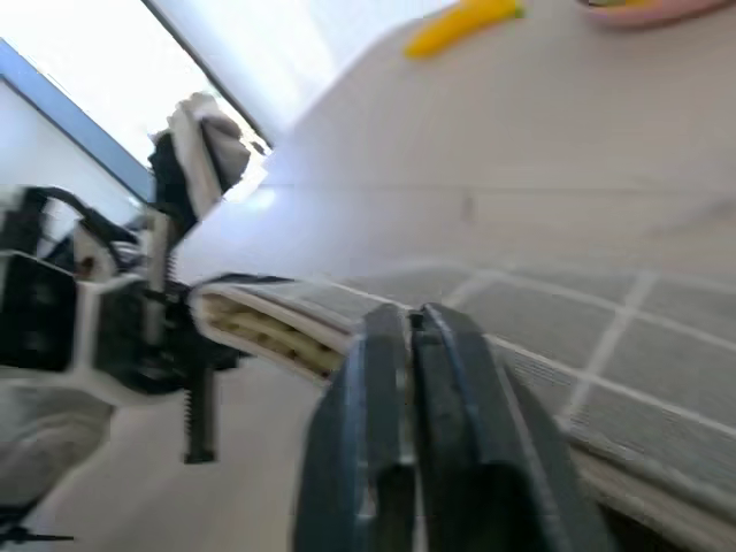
Which is at a greater distance from the camera, the surface at (477,201) or the surface at (41,300)?
[A] the surface at (41,300)
[B] the surface at (477,201)
B

Say the depth of the surface at (319,357).
[A] 0.205 m
[B] 0.650 m
[C] 0.115 m
[D] 0.365 m
C

Which has more distance from the camera: the surface at (189,147) or the surface at (481,228)?
[A] the surface at (189,147)
[B] the surface at (481,228)
A

Please identify which of the surface at (47,520) and the surface at (21,358) is nearest the camera.
[A] the surface at (21,358)
[B] the surface at (47,520)
A

